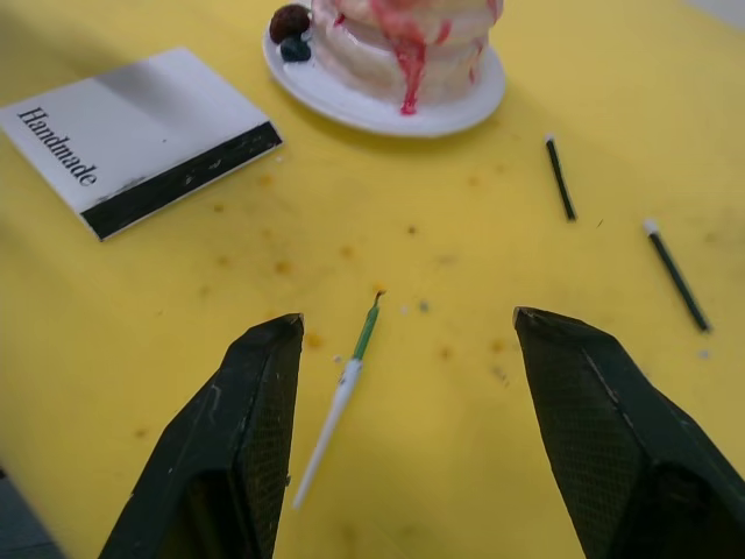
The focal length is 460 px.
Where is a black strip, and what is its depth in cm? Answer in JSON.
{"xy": [118, 212], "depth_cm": 16.3}
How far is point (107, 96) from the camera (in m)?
0.19
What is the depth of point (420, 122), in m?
0.20
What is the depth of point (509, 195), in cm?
20.8
